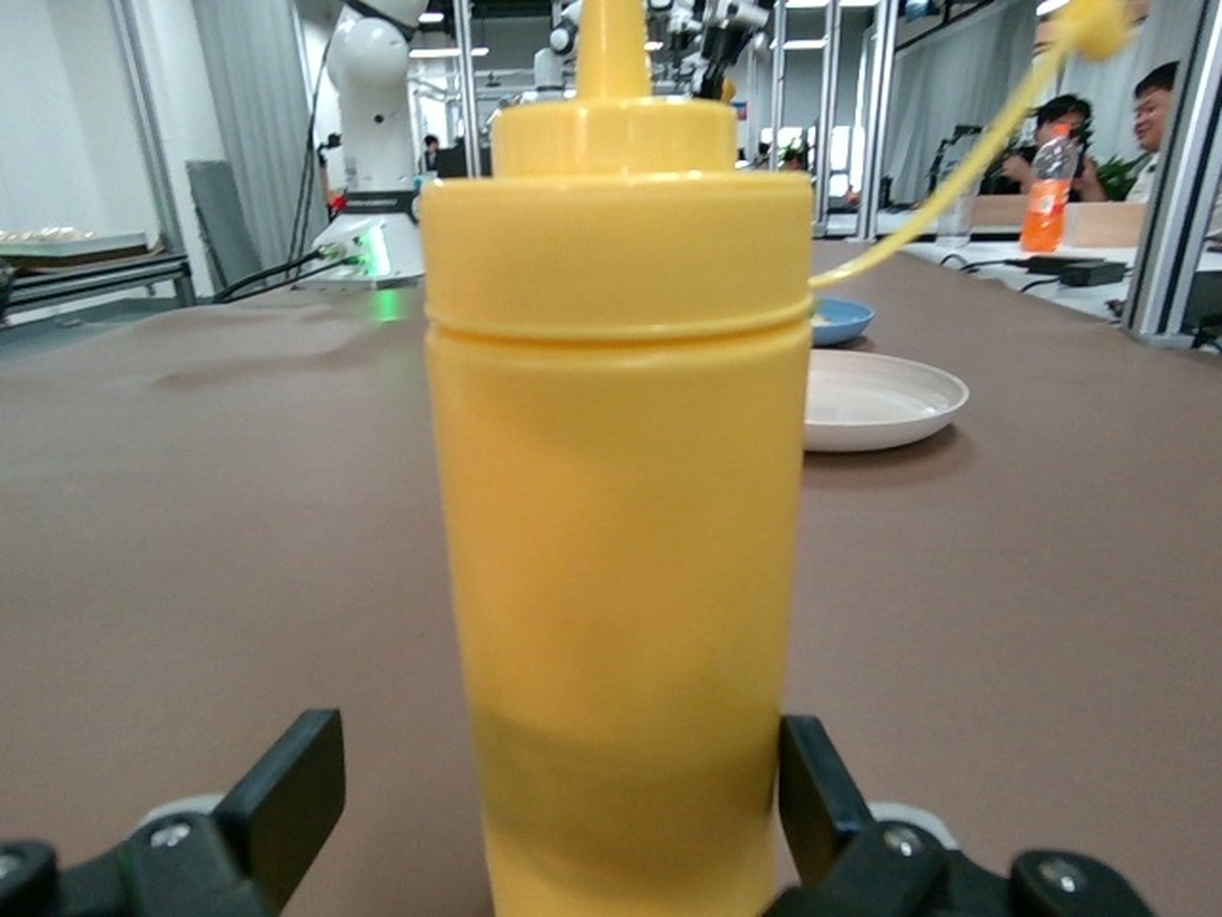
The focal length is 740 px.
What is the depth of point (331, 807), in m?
0.14
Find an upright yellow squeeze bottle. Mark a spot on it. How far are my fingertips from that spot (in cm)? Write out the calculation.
Where the fingertips would meet: pixel (567, 730), depth ≈ 16.4 cm
Upright yellow squeeze bottle: pixel (621, 480), depth ≈ 10.2 cm
Forward = object depth - fingertip depth = 10.2 - 16.4 = -6.2 cm
Right of the fingertips ≈ 1.2 cm
Down from the fingertips ≈ -5.7 cm
Total distance = √(forward² + right² + down²) = √((-6.2)² + 1.2² + (-5.7)²) = 8.5 cm
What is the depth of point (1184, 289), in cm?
72.8
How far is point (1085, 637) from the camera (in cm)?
27.2
